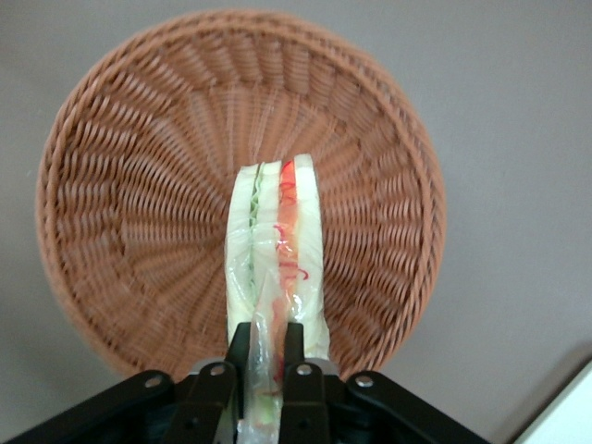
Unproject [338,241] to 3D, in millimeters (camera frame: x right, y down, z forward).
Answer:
(33, 12, 298)

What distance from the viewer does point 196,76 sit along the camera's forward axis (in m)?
0.27

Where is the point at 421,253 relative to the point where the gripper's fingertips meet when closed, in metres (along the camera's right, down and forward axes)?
(0.098, -0.033, 0.087)

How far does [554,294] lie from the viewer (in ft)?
1.03

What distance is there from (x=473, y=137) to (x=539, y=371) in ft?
0.72

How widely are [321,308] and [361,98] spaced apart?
156 mm

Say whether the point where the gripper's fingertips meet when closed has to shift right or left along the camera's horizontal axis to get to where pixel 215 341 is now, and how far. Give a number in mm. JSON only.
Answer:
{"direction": "left", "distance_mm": 60}

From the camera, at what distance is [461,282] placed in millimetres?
314

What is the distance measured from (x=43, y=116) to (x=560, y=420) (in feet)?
1.75

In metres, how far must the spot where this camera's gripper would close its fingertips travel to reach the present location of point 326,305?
0.14

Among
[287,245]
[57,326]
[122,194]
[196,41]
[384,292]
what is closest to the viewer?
[287,245]

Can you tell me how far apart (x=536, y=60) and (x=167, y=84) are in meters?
0.29

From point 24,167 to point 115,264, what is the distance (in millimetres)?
119

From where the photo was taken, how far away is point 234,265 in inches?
6.46

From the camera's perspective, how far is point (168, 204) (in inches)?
11.72

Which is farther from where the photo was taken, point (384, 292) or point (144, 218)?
point (144, 218)

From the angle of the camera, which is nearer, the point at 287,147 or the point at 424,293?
the point at 424,293

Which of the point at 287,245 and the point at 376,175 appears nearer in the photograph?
the point at 287,245

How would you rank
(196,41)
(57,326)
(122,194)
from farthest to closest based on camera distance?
(57,326), (122,194), (196,41)

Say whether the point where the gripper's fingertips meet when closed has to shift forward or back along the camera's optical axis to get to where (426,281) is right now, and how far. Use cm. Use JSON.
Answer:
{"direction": "forward", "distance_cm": 8.9}

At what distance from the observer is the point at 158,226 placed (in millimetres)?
302

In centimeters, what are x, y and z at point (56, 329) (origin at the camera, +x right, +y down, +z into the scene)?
(-22.6, 9.6, 33.3)

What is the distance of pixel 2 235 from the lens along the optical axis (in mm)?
321

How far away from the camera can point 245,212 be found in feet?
0.57

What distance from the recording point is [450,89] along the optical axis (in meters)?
0.29

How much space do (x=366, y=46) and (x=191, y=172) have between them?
0.572ft

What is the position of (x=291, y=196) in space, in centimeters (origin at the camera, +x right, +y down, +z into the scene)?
(-0.3, -1.5, 17.5)
